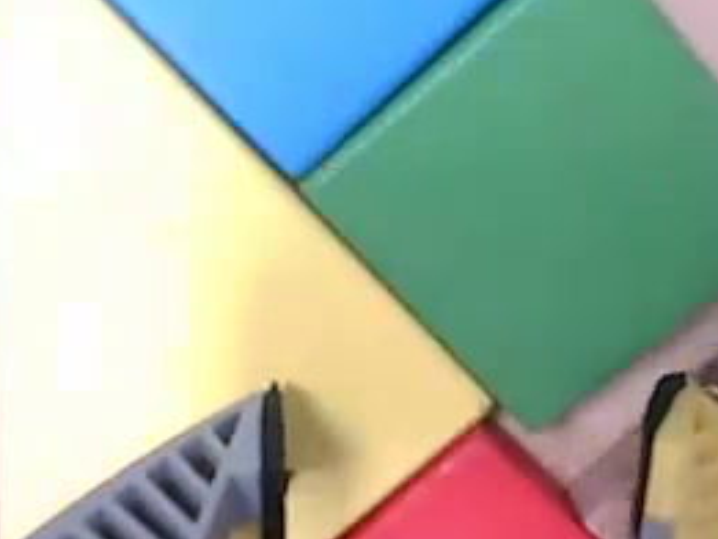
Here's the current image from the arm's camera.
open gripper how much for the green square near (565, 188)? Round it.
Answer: Around 4cm
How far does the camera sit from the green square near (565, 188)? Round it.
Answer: Around 12cm
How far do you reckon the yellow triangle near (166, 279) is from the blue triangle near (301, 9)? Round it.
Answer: Around 3cm
